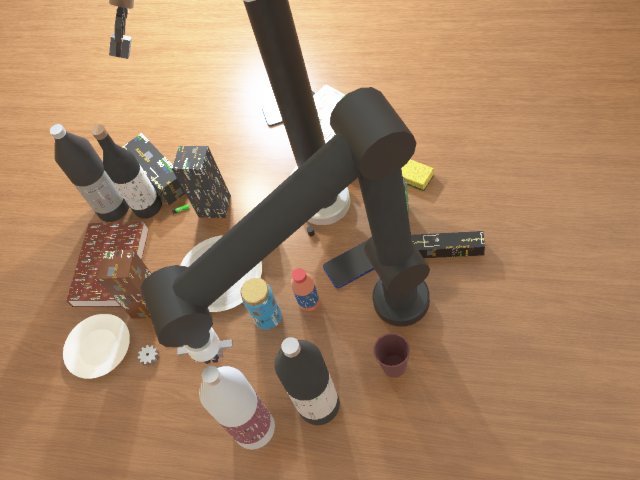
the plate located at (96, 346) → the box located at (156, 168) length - 0.47 m
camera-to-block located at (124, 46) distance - 1.52 m
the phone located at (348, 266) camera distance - 1.56 m
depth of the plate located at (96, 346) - 1.56 m
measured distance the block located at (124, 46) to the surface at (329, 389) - 0.87 m
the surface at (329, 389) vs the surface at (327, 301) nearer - the surface at (329, 389)
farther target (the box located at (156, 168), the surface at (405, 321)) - the box located at (156, 168)
